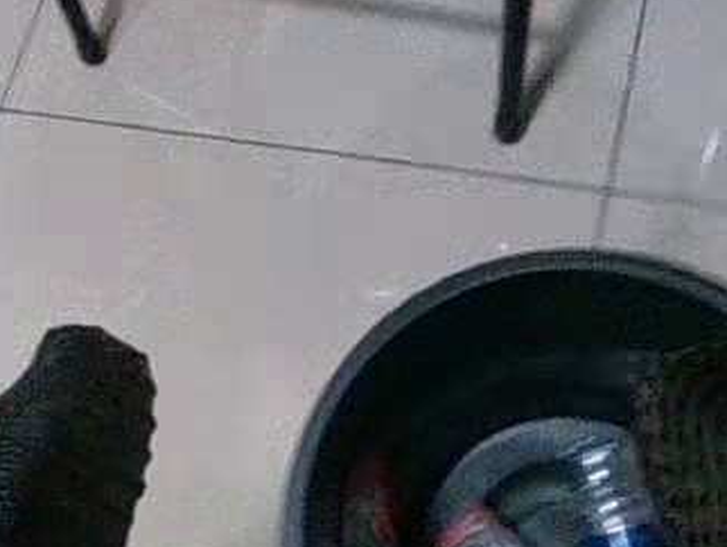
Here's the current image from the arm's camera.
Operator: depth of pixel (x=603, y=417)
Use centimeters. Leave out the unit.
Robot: 59.0
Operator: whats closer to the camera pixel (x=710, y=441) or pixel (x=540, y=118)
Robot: pixel (x=710, y=441)
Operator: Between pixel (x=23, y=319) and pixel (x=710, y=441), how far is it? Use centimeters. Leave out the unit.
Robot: 74.8
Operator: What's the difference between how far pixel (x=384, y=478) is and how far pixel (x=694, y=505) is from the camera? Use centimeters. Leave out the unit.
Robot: 43.8
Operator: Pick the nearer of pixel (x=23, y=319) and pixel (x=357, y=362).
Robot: pixel (x=357, y=362)
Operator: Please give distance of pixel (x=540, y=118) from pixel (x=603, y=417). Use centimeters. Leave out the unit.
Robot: 25.1
